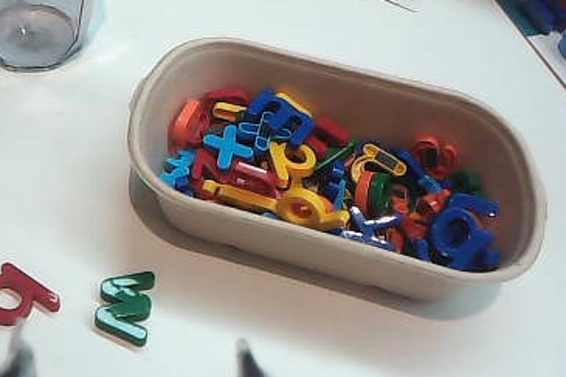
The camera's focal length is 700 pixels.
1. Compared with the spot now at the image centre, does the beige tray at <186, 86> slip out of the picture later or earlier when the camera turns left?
Later.
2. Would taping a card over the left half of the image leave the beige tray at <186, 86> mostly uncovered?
No.
